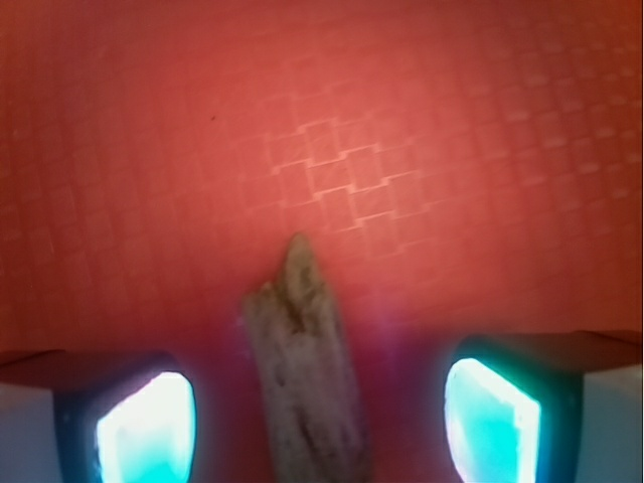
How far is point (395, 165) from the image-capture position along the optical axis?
80mm

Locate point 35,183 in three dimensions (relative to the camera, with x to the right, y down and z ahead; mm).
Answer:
(-68, -16, 79)

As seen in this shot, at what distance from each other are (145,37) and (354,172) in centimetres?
6.2

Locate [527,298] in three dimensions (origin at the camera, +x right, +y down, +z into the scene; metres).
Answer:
(0.055, 0.013, 0.080)

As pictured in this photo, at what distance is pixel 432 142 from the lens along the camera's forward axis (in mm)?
79

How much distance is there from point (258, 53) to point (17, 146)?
66 millimetres

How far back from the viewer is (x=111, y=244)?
79 millimetres

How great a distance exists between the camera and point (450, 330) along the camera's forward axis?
3.14 inches

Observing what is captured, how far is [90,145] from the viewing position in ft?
0.26

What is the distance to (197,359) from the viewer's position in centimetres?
8.0

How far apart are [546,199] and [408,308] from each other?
1.74 inches

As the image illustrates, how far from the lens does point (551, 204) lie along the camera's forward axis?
7.9 cm

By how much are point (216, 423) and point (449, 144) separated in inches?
3.50

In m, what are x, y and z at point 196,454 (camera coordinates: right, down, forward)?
(-0.027, 0.052, 0.080)

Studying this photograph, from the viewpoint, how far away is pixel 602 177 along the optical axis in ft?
0.26

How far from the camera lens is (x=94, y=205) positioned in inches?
3.12

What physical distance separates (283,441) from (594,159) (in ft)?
0.34

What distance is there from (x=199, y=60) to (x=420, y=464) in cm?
11.4
